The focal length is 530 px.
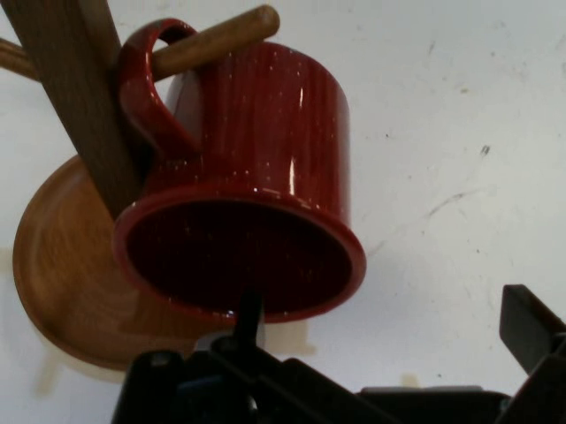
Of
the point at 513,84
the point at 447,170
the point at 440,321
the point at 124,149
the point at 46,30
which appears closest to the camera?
the point at 46,30

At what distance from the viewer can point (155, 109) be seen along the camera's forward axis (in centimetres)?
17.8

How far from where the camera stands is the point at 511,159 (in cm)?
34.4

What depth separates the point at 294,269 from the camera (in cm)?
25.8

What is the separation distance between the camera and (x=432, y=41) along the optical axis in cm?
39.9

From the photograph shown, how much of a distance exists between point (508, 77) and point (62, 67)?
312mm

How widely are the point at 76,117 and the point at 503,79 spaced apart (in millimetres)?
300

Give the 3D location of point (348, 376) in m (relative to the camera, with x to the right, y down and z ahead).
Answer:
(0.034, 0.085, 0.277)

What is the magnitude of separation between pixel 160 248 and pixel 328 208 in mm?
96

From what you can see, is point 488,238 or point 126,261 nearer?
point 126,261

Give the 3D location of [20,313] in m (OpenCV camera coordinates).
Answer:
(-0.145, 0.056, 0.298)

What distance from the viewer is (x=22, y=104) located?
14.70 inches

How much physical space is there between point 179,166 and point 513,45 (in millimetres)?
308

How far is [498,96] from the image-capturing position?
14.60 inches

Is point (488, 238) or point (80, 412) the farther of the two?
point (488, 238)

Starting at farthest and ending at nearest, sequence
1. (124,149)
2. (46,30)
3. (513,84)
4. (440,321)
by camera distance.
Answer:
(513,84) → (440,321) → (124,149) → (46,30)

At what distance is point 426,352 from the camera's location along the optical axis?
28.3cm

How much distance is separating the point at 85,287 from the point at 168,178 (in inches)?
5.26

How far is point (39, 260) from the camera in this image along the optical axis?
29.6cm

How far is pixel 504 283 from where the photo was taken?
0.30 meters

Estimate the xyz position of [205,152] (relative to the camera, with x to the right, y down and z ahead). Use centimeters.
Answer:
(-2.8, -2.1, 19.2)

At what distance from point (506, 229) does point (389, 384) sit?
0.387ft

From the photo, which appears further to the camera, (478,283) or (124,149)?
(478,283)
